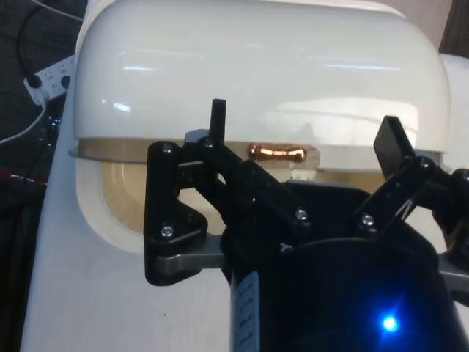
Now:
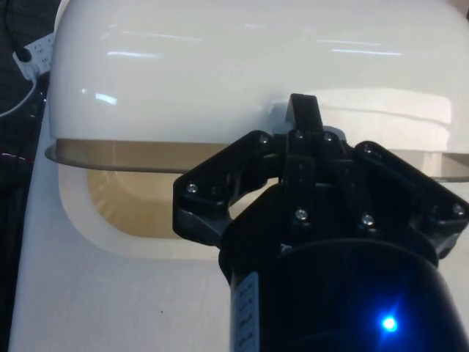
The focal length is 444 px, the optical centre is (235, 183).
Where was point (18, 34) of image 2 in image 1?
[29, 62]
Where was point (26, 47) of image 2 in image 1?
[36, 74]
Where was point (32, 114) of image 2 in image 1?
[41, 137]
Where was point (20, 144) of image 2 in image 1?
[28, 166]
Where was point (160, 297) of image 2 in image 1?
[163, 300]
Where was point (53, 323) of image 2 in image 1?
[61, 325]
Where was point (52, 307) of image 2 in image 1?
[61, 309]
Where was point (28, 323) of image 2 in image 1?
[39, 324]
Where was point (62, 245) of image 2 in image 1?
[73, 250]
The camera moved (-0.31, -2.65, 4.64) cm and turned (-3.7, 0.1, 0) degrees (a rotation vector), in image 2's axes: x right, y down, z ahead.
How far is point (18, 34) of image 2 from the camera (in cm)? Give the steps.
Same point in image 1: (29, 62)
Lens distortion: small
Without the rotation = (29, 62) rotated by (3.7, -0.1, 0) degrees = (24, 30)
Shift in x = 24 − 18 = 6 px, too small to triangulate
Estimated depth ≈ 125.1 cm
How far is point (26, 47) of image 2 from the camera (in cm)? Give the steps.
Same point in image 1: (36, 74)
Lens distortion: small
Without the rotation = (36, 74) rotated by (3.7, -0.1, 0) degrees = (31, 43)
Shift in x = 31 − 26 = 5 px, too small to triangulate
Estimated depth ≈ 123.8 cm
